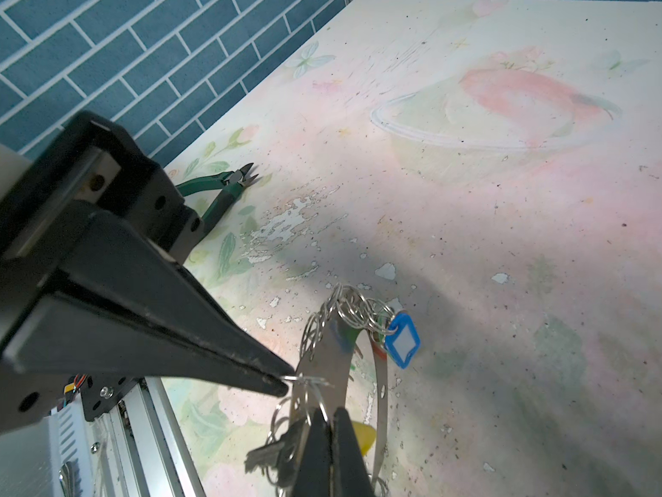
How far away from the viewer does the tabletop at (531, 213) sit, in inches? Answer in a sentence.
The tabletop at (531, 213) appears at a camera distance of 10.8 inches.
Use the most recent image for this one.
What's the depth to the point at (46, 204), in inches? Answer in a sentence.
Measured from the camera, the point at (46, 204) is 3.2 inches away.
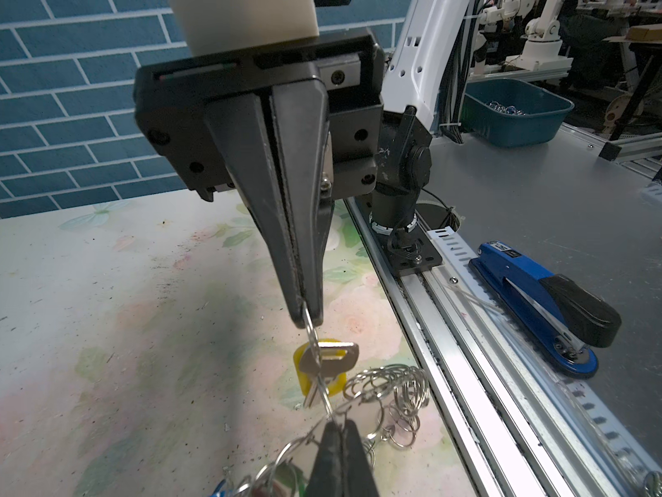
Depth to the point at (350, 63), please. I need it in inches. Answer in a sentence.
The photo places the point at (350, 63) at a depth of 4.2 inches.
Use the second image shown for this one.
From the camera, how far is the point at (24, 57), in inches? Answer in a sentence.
In camera coordinates, the point at (24, 57) has a depth of 19.1 inches.
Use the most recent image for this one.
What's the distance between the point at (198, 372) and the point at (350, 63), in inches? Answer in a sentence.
The actual distance between the point at (198, 372) and the point at (350, 63) is close to 11.3 inches.
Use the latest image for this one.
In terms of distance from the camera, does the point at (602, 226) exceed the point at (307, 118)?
Yes
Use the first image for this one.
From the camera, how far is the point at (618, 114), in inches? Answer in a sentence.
Relative to the camera, the point at (618, 114) sits at a depth of 11.9 inches.
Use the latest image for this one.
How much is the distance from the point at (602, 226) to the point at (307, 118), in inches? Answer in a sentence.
The point at (602, 226) and the point at (307, 118) are 19.7 inches apart.
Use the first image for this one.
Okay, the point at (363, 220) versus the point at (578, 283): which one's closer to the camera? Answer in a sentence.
When the point at (363, 220) and the point at (578, 283) are compared by distance to the camera, the closer is the point at (578, 283).
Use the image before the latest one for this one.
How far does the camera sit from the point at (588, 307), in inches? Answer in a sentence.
The depth of the point at (588, 307) is 8.8 inches.
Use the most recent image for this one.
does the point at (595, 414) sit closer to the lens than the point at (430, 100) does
Yes
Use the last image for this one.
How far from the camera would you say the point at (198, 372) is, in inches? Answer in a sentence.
The camera is separated from the point at (198, 372) by 11.0 inches.
